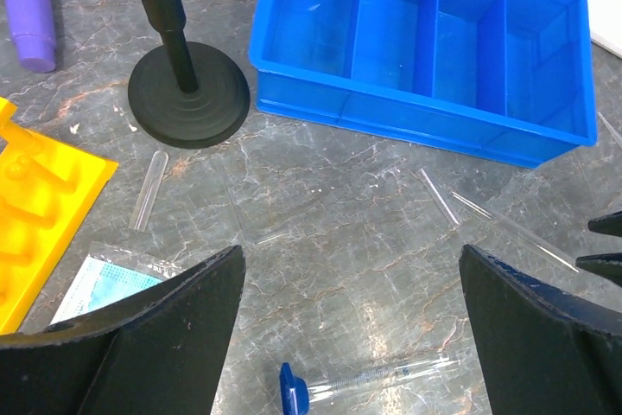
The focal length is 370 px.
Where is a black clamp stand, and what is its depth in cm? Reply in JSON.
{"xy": [189, 88], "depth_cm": 34.4}
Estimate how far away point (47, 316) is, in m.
0.30
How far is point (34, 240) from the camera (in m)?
0.30
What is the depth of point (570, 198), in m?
0.46
